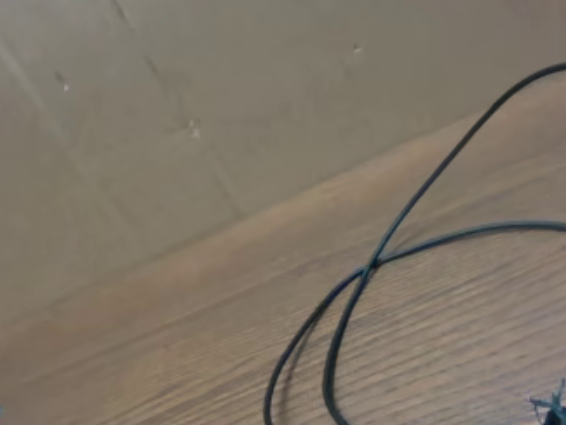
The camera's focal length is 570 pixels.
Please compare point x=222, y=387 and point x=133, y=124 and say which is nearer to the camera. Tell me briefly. Of point x=133, y=124 and point x=222, y=387, the one nearer the lens is point x=222, y=387.
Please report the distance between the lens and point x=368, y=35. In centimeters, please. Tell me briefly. The estimated depth of point x=368, y=35 from the camera is 57.3 cm.
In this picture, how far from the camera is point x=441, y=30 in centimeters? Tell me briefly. Looking through the camera, point x=441, y=30 is about 56.7 cm away.
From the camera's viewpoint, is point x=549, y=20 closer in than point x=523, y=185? No.
